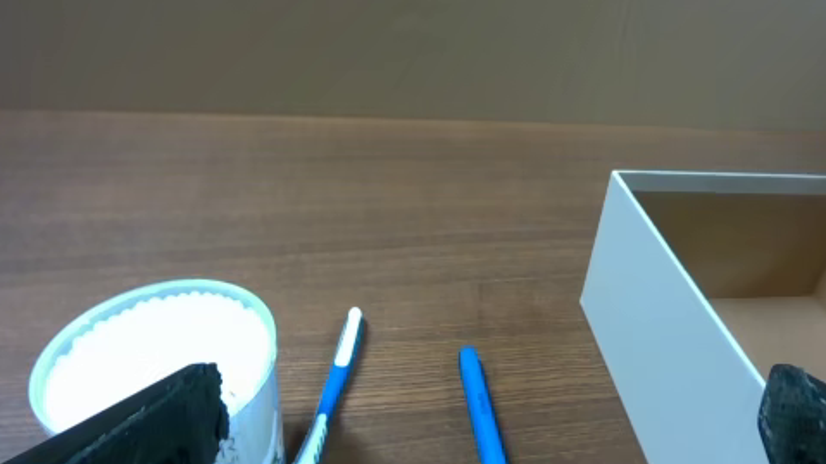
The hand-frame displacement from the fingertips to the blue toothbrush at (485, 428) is 5 millimetres to the left, 150 millimetres down and 124 millimetres forward.
